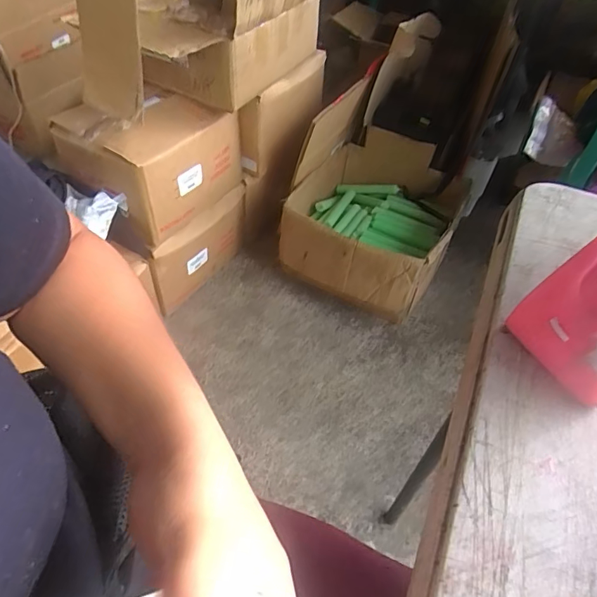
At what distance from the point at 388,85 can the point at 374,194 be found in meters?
0.319

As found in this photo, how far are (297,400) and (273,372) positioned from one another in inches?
3.50

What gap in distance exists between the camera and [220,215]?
1.211m

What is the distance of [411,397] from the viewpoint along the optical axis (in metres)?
1.108

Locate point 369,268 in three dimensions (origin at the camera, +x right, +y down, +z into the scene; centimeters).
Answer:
(17.8, -7.6, 113.5)

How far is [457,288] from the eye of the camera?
1.546 metres

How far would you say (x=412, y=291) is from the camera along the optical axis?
45.52 inches

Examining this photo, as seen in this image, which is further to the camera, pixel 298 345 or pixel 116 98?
pixel 298 345

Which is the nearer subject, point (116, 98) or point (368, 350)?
point (116, 98)

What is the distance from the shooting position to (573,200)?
43.3 cm

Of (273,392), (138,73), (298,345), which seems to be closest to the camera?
(138,73)

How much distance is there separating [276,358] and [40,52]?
4.392 feet

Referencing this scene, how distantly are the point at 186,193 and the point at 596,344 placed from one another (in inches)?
36.47

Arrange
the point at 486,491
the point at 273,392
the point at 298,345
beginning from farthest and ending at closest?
1. the point at 298,345
2. the point at 273,392
3. the point at 486,491

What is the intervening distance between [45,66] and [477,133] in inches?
57.72

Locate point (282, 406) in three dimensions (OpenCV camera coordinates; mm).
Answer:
(-38, 252, 1049)

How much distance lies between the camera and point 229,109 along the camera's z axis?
1027 mm

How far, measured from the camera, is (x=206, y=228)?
117.3 centimetres

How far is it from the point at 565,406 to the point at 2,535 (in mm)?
299

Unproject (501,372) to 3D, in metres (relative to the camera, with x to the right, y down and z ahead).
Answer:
(0.134, 0.049, 0.298)

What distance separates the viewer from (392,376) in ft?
3.779

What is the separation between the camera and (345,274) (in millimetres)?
1170

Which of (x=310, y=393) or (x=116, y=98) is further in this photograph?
(x=310, y=393)
